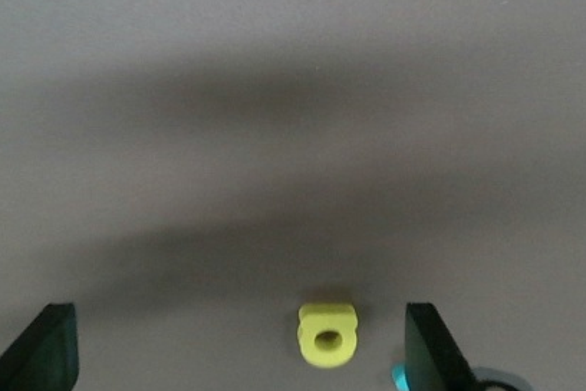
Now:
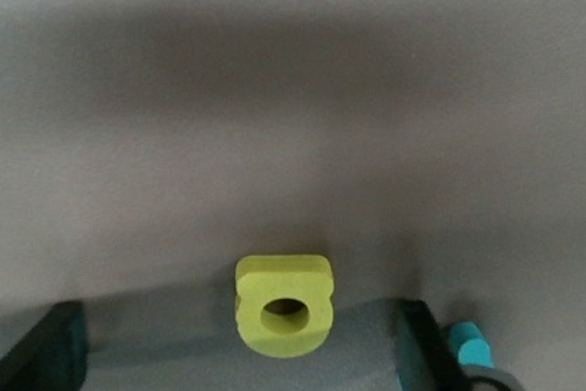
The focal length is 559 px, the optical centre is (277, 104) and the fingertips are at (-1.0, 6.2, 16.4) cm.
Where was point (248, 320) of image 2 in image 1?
[307, 344]
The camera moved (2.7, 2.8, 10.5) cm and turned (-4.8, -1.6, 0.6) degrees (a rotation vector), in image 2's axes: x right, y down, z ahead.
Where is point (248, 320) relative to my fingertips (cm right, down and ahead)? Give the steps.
Same point in image 1: (307, 344)
Lens distortion: small
Without the rotation = (307, 344) rotated by (4.8, 1.6, -0.6) degrees = (324, 290)
Parallax in x = 324 - 248 = 76 px
Pixels from centre = 324 - 277 = 47 px
Depth = (focal length * move right - pixels from centre * move ahead) / parallax = (559 * 2.7 - 47 * 10.5) / 76 = (1509.3 - 493.5) / 76 = 1015.8 / 76 = 13.4 cm
Right of the camera = (x - centre x) * depth / focal length = (248 - 277) * 13.4 / 559 = -0.7 cm
Down from the camera = (y - centre y) * depth / focal length = (320 - 104) * 13.4 / 559 = 5.2 cm
Offset = (right, down, depth) - fingertips = (-0.7, 5.2, 13.4) - (-1.0, 6.2, 16.4) = (0.3, -1.0, -3.0) cm
Between the fingers? maybe
